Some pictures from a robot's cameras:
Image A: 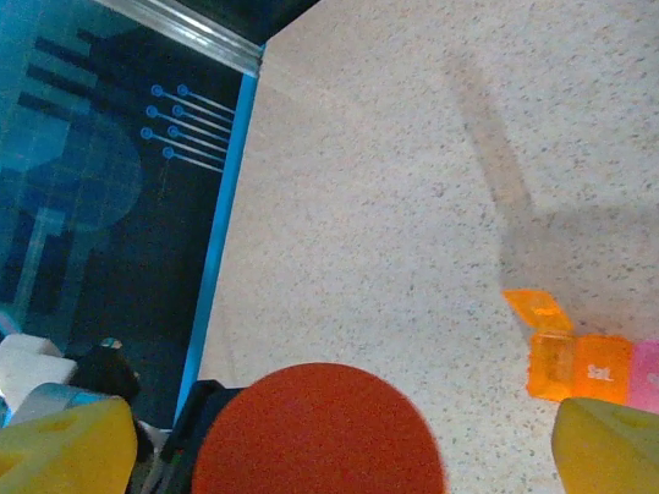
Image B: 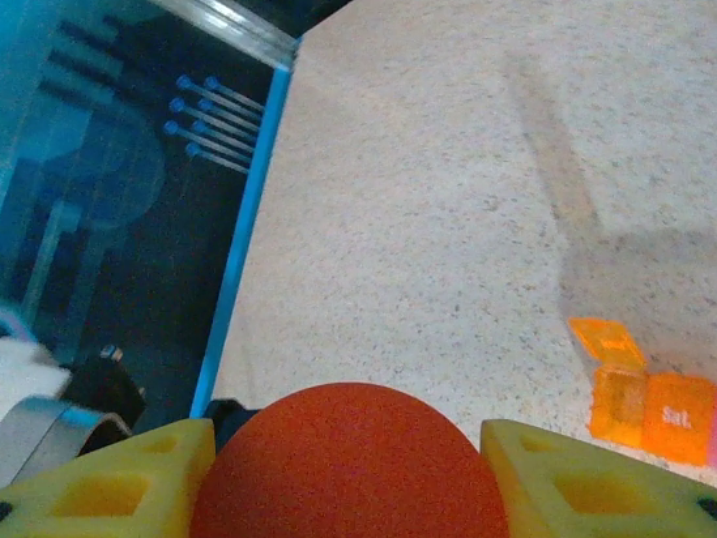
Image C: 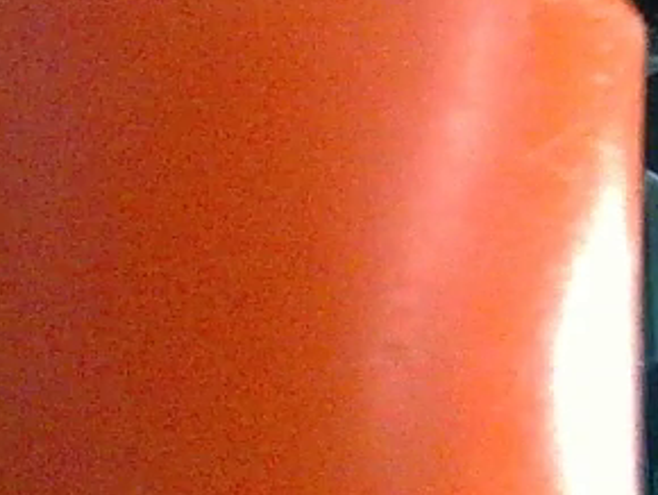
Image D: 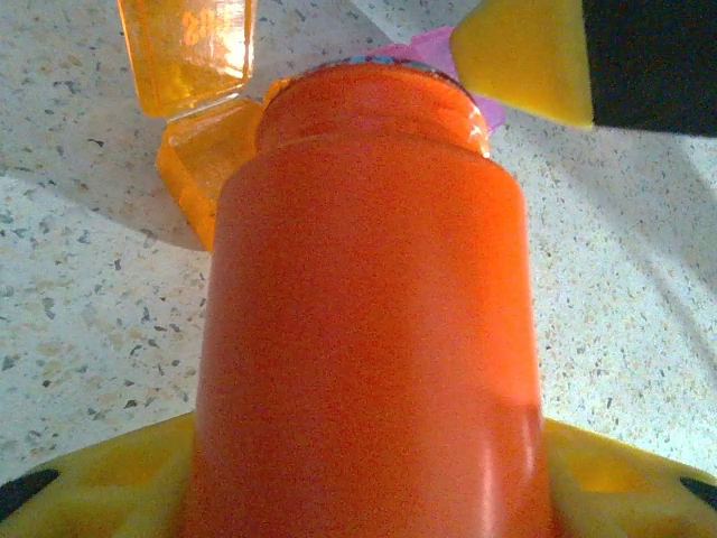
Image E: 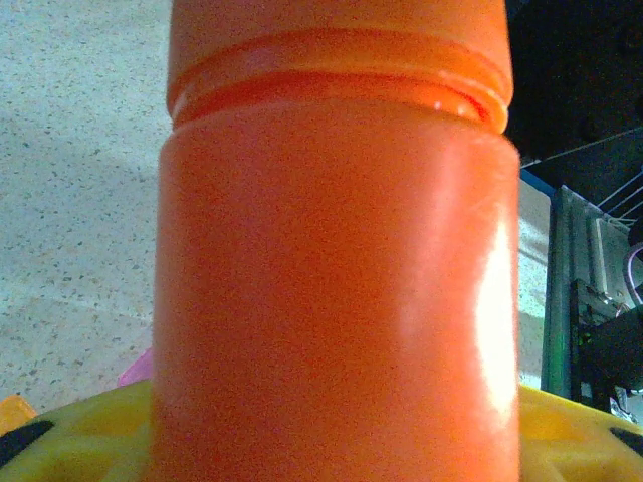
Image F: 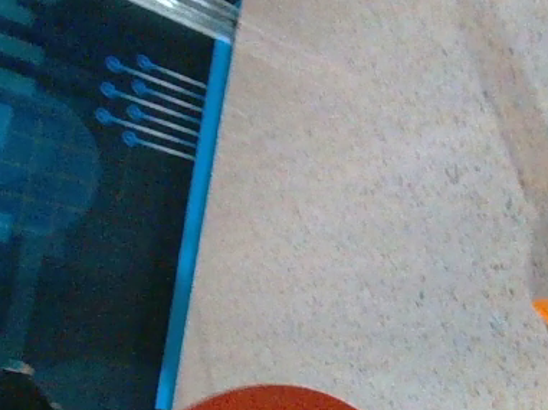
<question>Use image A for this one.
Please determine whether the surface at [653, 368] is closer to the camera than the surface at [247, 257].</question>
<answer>Yes.</answer>
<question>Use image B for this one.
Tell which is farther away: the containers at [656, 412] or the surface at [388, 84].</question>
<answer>surface at [388, 84]</answer>
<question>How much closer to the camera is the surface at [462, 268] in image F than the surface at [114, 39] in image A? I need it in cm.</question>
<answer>37.8</answer>
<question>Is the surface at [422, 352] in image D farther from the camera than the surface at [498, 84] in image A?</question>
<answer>No.</answer>
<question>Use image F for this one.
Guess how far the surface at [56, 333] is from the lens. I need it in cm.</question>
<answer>70.1</answer>
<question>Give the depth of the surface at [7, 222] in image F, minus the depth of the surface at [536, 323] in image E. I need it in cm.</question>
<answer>30.7</answer>
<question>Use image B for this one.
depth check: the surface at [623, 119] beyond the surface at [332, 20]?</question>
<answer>No.</answer>
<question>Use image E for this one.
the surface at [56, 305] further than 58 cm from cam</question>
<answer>No.</answer>
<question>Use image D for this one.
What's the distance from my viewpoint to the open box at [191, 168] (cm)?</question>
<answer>10.5</answer>
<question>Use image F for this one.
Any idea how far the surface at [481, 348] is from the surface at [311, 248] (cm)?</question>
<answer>20.9</answer>
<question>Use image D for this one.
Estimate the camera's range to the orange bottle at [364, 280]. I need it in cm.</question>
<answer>5.5</answer>
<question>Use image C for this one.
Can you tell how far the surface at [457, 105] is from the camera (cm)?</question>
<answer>4.8</answer>
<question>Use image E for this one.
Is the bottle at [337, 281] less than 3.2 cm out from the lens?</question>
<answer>No.</answer>
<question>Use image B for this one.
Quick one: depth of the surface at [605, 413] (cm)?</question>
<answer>27.6</answer>
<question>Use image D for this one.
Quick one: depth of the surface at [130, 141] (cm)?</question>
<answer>11.5</answer>
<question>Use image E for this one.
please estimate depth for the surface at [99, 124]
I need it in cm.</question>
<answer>33.3</answer>
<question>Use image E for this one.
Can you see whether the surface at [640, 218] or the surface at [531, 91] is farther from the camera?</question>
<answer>surface at [640, 218]</answer>
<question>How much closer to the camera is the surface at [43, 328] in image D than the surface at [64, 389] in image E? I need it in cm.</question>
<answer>11.1</answer>
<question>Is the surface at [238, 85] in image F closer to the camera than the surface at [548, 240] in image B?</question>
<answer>No.</answer>
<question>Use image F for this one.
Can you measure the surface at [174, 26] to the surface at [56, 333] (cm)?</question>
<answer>45.7</answer>
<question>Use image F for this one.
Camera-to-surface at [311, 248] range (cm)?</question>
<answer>50.7</answer>
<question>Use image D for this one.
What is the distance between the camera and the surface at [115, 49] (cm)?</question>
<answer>11.7</answer>
